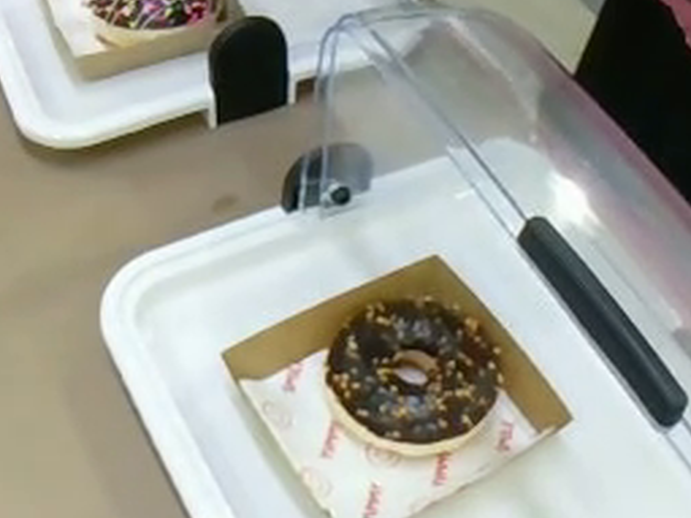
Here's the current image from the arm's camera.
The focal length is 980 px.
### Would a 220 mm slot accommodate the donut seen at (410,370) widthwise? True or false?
True

